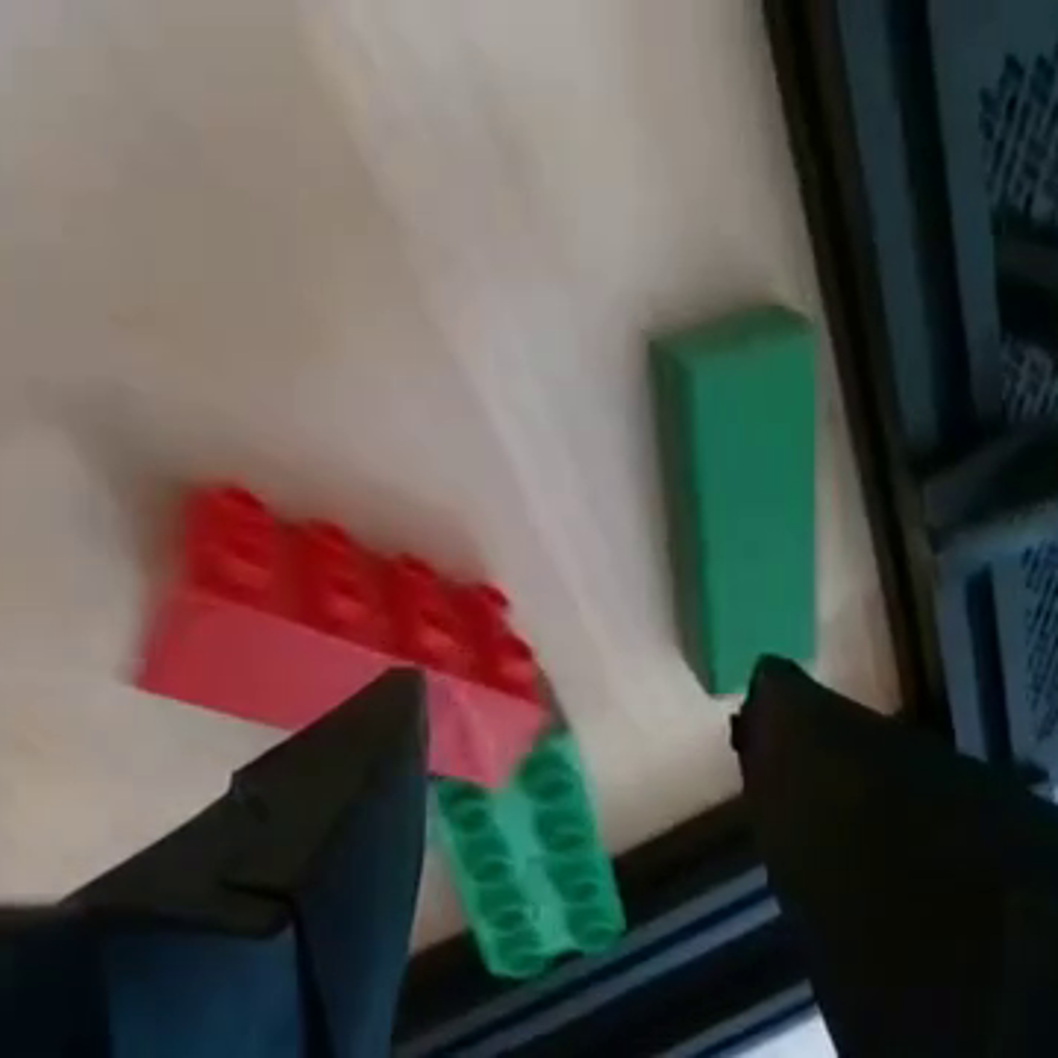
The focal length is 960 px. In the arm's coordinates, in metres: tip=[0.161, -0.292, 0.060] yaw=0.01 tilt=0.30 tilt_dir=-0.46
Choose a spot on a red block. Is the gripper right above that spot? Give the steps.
Red block: pixel (327, 615)
Where the gripper would land: (451, 470)
Error right in the picture ≈ -0.025 m
Error up in the picture ≈ -0.009 m
Picture right, in the arm's axes = (cos(yaw), sin(yaw)) = (cos(0.01), sin(0.01)) = (1.000, 0.010)
Picture up, in the arm's axes = (-sin(yaw), cos(yaw)) = (-0.010, 1.000)
Move = error right * picture right + error up * picture up = -0.025 * (1.000, 0.010) + (-0.009) * (-0.010, 1.000) = (-0.025, -0.009) m
Goal = tip + move = (0.161, -0.292) + (-0.025, -0.009) = (0.136, -0.301) m
Distance to move = sqrt((-0.025)^2 + (-0.009)^2) = 0.027 m
Lined up (within 0.02 m)? 0.027 >= 0.02, so no
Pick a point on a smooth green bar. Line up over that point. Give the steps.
Smooth green bar: pixel (742, 492)
Where the gripper would land: (451, 470)
Error right in the picture ≈ 0.048 m
Error up in the picture ≈ -0.003 m
Picture right, in the arm's axes = (cos(yaw), sin(yaw)) = (cos(0.01), sin(0.01)) = (1.000, 0.010)
Picture up, in the arm's axes = (-sin(yaw), cos(yaw)) = (-0.010, 1.000)
Move = error right * picture right + error up * picture up = 0.048 * (1.000, 0.010) + (-0.003) * (-0.010, 1.000) = (0.048, -0.003) m
Goal = tip + move = (0.161, -0.292) + (0.048, -0.003) = (0.209, -0.295) m
Distance to move = sqrt(0.048^2 + (-0.003)^2) = 0.048 m
Lined up already (within 0.02 m)? 0.048 >= 0.02, so no
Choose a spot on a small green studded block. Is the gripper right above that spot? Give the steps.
Small green studded block: pixel (530, 847)
Where the gripper would land: (451, 470)
Error right in the picture ≈ 0.011 m
Error up in the picture ≈ -0.077 m
Picture right, in the arm's axes = (cos(yaw), sin(yaw)) = (cos(0.01), sin(0.01)) = (1.000, 0.010)
Picture up, in the arm's axes = (-sin(yaw), cos(yaw)) = (-0.010, 1.000)
Move = error right * picture right + error up * picture up = 0.011 * (1.000, 0.010) + (-0.077) * (-0.010, 1.000) = (0.012, -0.077) m
Goal = tip + move = (0.161, -0.292) + (0.012, -0.077) = (0.173, -0.369) m
Distance to move = sqrt(0.012^2 + (-0.077)^2) = 0.078 m
Lined up (within 0.02 m)? 0.078 >= 0.02, so no
